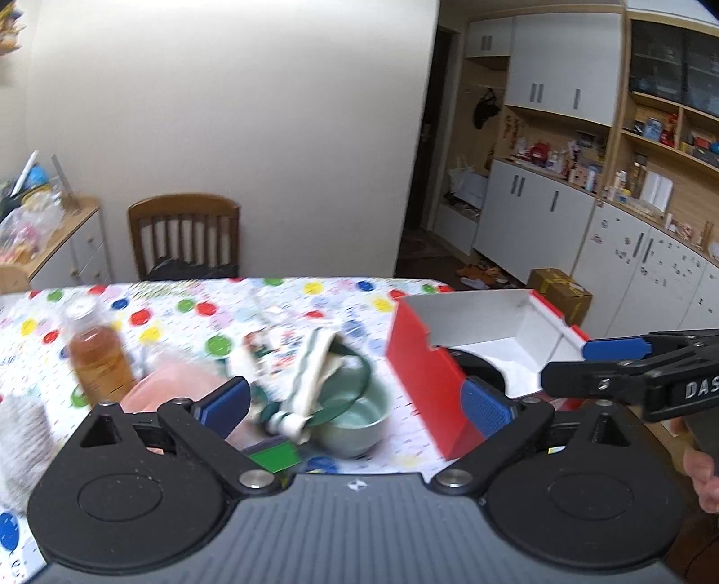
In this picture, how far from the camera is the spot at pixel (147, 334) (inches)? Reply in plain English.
From the viewpoint of this photo, the spot at pixel (147, 334) is 18.6 inches away.
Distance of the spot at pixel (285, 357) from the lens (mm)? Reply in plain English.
The distance from the camera to the spot at pixel (285, 357) is 360 millimeters.
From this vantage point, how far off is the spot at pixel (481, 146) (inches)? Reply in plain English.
From where the picture was taken, the spot at pixel (481, 146) is about 108.1 inches away.
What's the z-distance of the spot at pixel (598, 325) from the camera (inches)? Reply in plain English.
The z-distance from the camera to the spot at pixel (598, 325) is 64.5 inches.
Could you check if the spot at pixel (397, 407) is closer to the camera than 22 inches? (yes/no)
yes
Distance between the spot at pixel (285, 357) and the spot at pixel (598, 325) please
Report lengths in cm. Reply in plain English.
The distance of the spot at pixel (285, 357) from the spot at pixel (598, 325) is about 200.3 centimeters.
